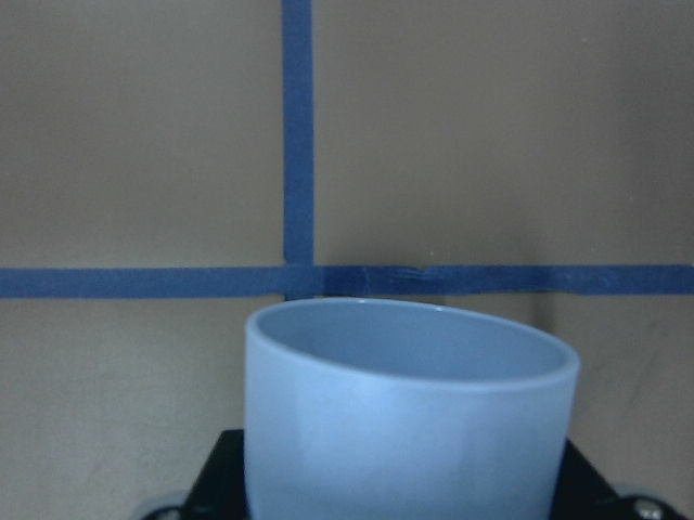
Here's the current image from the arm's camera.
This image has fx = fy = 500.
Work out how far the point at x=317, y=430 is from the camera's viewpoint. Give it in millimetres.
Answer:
100 mm
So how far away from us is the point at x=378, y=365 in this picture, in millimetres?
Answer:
151 mm
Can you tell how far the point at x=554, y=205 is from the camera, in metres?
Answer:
0.17 m
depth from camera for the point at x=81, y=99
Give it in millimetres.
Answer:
172 mm
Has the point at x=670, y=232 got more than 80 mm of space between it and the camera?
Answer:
yes
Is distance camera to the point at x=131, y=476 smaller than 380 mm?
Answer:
yes
